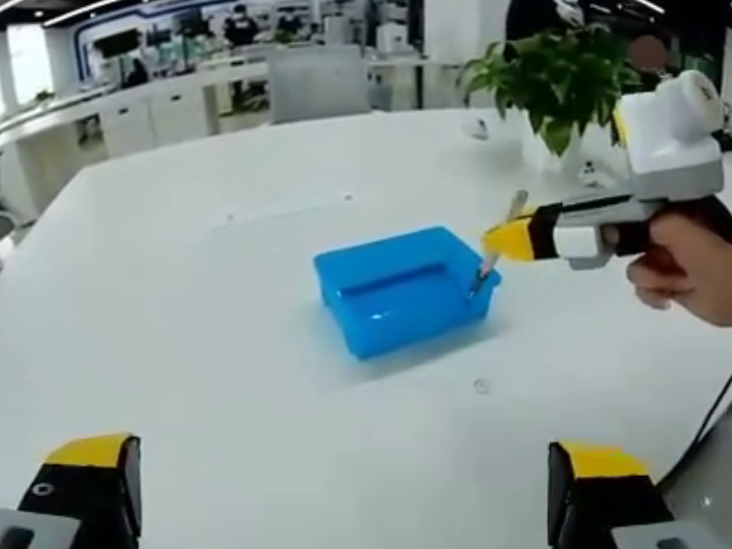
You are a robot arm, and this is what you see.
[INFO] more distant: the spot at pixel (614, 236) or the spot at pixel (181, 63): The spot at pixel (181, 63).
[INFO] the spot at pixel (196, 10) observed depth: 3.486 m.
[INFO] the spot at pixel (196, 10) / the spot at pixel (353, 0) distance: 1.992 m.
